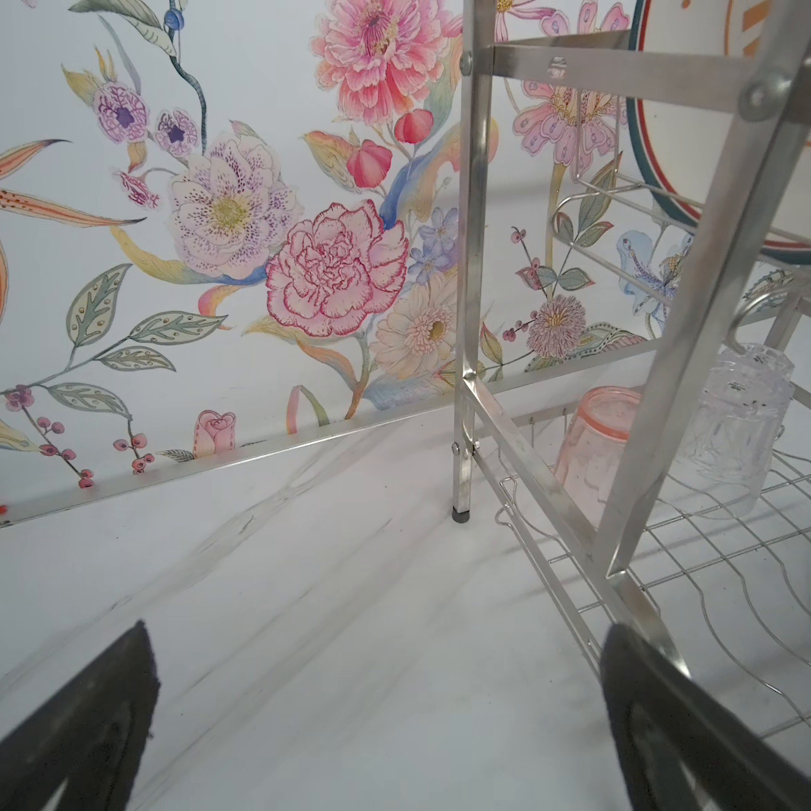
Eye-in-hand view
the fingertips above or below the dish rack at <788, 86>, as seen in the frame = Below.
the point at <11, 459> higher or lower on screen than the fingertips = Higher.
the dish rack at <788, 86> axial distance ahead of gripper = 55 millimeters.
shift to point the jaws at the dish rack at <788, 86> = 91 millimeters to the right / 99 millimeters up.
